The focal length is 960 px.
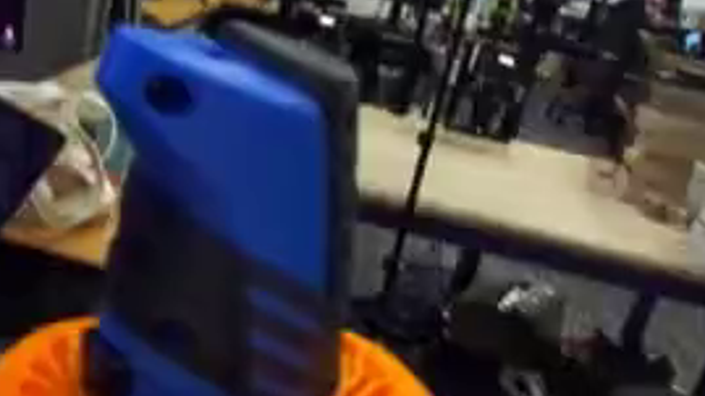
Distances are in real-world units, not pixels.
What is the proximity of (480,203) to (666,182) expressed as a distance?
0.56 m

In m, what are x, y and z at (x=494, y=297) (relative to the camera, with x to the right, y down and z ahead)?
(0.384, 0.280, 2.751)

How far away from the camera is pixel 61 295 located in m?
1.35

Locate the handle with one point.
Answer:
[224, 258]

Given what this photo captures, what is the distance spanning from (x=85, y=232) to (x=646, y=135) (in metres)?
1.51

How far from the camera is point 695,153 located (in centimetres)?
239.3

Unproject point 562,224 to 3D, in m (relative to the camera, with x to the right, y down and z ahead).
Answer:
(0.432, 0.059, 2.123)

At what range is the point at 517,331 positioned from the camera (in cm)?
261.3

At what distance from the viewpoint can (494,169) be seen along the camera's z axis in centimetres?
242.4

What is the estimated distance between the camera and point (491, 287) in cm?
305.9

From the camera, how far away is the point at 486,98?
2.67 m

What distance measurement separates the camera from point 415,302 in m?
2.91

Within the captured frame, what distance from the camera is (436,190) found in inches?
84.31
